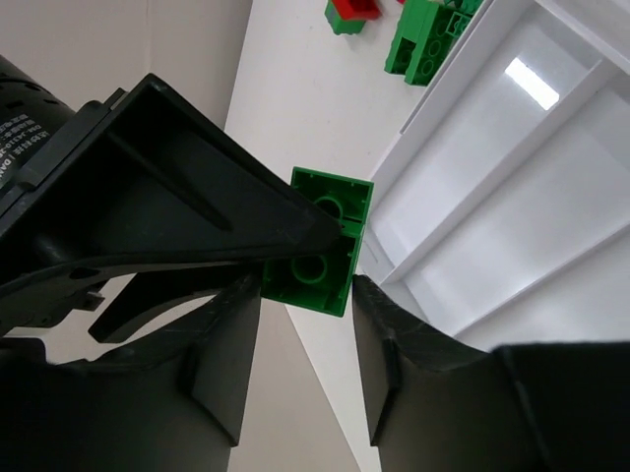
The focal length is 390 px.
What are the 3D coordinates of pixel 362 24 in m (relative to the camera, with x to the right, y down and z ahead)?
(0.048, -0.234, 0.410)

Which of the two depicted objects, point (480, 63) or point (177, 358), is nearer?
point (177, 358)

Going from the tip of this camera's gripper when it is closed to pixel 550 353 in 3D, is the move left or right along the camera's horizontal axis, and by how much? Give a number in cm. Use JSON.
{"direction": "right", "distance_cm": 2.7}

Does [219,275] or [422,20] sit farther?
[422,20]

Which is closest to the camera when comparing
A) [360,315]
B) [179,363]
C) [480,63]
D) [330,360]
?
[179,363]

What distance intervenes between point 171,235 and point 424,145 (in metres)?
0.294

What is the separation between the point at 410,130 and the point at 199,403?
30.4 centimetres

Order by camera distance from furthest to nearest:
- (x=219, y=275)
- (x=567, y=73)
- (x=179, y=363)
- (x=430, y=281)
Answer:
(x=430, y=281) → (x=567, y=73) → (x=219, y=275) → (x=179, y=363)

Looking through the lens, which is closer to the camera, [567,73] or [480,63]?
[567,73]

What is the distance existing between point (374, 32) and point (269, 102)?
10.00 inches

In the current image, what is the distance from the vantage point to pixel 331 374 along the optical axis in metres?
0.581

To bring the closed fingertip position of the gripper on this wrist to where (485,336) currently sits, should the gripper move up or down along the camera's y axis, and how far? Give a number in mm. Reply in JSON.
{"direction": "down", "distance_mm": 68}

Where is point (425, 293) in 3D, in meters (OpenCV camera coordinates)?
(0.109, 0.052, 0.388)

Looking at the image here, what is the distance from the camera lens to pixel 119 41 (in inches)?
24.43

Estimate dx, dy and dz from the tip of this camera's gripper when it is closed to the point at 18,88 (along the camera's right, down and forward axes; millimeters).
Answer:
(-117, -79, 7)

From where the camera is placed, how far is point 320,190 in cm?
14.2

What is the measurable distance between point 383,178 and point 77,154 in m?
0.303

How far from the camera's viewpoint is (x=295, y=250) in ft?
0.399

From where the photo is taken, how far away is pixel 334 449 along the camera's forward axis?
0.561 m

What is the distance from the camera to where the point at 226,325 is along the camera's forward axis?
105 millimetres

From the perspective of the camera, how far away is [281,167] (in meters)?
0.617

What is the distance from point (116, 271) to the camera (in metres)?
0.124

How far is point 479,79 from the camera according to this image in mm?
308

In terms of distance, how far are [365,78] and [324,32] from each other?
10.1cm

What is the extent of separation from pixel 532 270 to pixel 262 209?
25.3cm

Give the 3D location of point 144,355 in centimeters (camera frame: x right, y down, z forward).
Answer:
(-3.4, 2.2, 7.4)

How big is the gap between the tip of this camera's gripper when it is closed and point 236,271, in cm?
4.3
